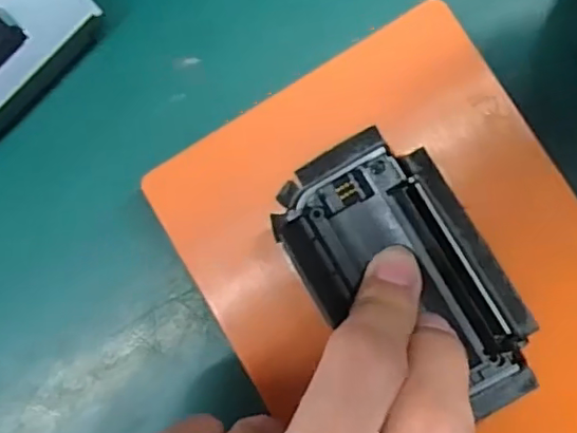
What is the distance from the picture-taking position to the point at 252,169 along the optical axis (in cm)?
19.0

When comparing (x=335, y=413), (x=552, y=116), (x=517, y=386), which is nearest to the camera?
(x=335, y=413)

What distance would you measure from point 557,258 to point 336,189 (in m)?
0.066

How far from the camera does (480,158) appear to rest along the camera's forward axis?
0.610ft

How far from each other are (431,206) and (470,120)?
0.028m

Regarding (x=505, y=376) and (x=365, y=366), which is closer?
(x=365, y=366)

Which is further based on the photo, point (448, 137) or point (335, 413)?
point (448, 137)

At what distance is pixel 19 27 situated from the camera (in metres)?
0.185

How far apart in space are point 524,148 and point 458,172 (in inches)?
0.79

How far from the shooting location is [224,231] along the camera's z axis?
189mm

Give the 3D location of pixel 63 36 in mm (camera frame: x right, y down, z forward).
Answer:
(-73, -59, 188)

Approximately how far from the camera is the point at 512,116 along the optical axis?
0.609 ft

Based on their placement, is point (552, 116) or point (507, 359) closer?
point (507, 359)

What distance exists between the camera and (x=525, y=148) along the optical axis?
0.185 m

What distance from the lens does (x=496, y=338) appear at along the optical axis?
0.610 ft

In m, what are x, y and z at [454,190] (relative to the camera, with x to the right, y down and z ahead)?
(0.049, -0.008, 0.186)

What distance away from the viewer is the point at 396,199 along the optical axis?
188 mm

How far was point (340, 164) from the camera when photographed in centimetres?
18.8

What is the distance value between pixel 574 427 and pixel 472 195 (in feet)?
0.233

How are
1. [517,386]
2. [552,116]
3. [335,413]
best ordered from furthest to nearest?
[552,116], [517,386], [335,413]

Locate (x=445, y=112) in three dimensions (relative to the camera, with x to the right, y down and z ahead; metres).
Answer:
(0.047, -0.032, 0.186)

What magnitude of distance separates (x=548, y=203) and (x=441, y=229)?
1.23 inches
